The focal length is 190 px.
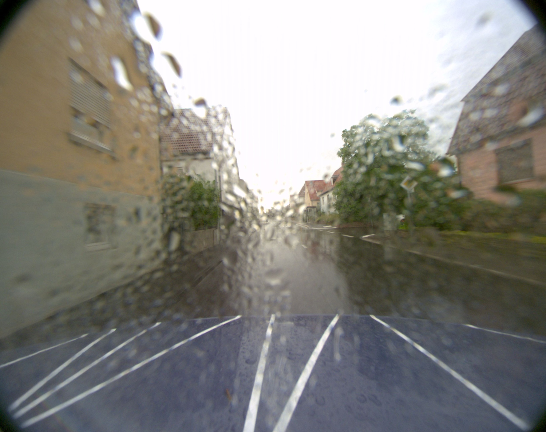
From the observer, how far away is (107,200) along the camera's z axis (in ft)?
13.0

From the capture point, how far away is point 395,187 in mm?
17950

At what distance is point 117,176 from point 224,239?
10361mm

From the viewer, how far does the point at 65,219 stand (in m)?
3.12

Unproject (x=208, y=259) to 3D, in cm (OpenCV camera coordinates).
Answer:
(-256, 164, 754)

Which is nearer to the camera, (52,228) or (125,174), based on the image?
(52,228)

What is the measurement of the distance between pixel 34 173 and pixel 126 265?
2.31m

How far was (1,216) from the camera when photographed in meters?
2.38

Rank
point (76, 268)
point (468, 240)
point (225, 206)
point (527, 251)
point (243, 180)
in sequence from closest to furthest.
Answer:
1. point (76, 268)
2. point (527, 251)
3. point (468, 240)
4. point (225, 206)
5. point (243, 180)

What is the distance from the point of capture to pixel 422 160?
70.4 feet

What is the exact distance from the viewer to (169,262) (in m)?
7.12

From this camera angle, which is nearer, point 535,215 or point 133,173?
point 133,173

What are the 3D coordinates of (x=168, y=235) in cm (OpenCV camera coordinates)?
(-413, 69, 751)

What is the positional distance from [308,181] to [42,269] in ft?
152

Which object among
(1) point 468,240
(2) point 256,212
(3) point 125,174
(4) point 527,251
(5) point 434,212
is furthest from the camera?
(2) point 256,212

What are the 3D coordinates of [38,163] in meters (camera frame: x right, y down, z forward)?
(-3.49, -0.81, 2.84)

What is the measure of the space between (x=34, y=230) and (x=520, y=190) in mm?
12961

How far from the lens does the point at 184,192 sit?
7.52 meters

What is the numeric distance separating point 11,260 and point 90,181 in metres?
1.72

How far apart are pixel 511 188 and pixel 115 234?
12679 millimetres

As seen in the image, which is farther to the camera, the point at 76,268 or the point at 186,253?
the point at 186,253

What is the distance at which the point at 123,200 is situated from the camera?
4.38 m

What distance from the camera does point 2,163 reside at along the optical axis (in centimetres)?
246
